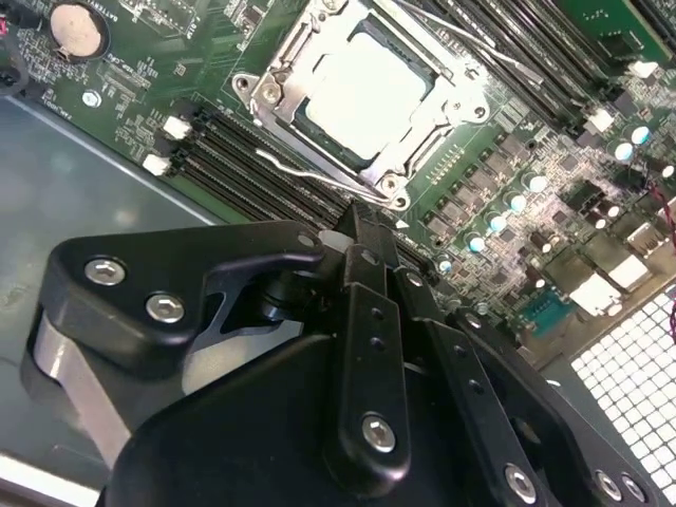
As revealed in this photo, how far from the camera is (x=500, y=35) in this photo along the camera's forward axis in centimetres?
17.8

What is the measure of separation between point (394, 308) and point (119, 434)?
0.197ft

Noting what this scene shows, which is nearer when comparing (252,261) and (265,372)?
(265,372)

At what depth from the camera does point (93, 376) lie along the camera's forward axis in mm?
64

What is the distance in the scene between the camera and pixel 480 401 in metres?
0.079

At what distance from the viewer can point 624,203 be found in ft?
0.703

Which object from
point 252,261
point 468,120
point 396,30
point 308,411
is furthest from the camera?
point 468,120

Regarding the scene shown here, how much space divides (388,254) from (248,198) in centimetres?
10.3

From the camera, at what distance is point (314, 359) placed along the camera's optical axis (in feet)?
0.264

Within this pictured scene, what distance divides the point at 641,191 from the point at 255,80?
18.5 cm

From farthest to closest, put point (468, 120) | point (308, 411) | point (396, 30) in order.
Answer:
point (468, 120) > point (396, 30) > point (308, 411)

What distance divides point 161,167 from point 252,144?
4.3cm

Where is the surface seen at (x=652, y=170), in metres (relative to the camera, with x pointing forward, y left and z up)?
(0.202, -0.154, 0.040)

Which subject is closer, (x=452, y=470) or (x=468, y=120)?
(x=452, y=470)

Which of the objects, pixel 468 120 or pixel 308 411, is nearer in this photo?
pixel 308 411

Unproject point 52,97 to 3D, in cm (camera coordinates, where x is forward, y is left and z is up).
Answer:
(18.9, 13.0, 7.0)

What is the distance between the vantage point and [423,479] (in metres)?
0.066

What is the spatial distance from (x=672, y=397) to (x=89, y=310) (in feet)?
0.696

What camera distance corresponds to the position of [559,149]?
0.203 m

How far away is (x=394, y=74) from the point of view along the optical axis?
179mm

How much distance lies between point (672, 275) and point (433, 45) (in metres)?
0.155

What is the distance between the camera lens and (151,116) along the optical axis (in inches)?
7.63

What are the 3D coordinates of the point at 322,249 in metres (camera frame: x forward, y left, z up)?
(0.112, 0.004, 0.000)
